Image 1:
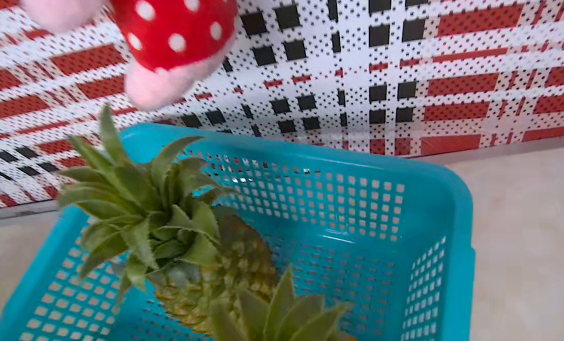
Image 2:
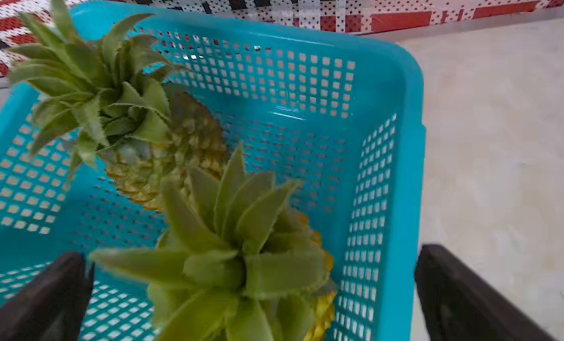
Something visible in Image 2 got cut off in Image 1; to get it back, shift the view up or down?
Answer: down
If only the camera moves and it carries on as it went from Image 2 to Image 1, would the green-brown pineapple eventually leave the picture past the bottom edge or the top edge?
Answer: the bottom edge
